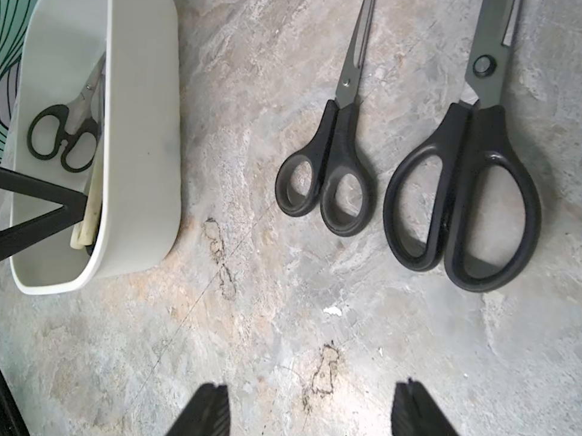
What's the distance between the gripper's fingertips and the small black scissors at <330, 156>?
roughly 13.7 cm
